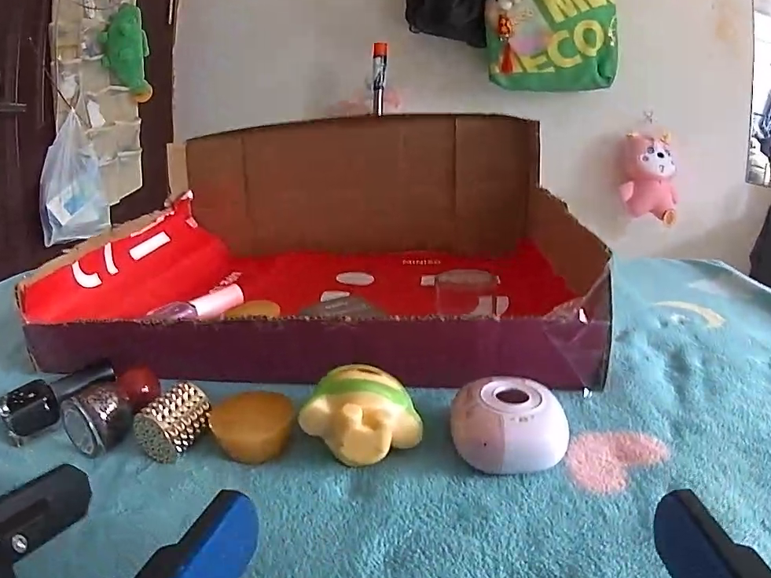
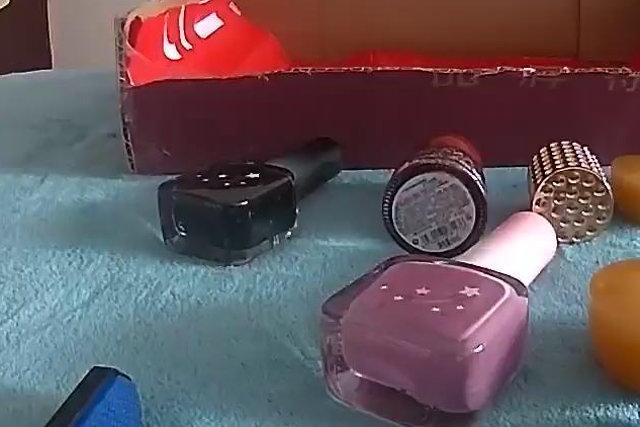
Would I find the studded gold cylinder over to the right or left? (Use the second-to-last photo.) Left.
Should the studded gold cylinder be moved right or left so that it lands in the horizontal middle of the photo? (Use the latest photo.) Left.
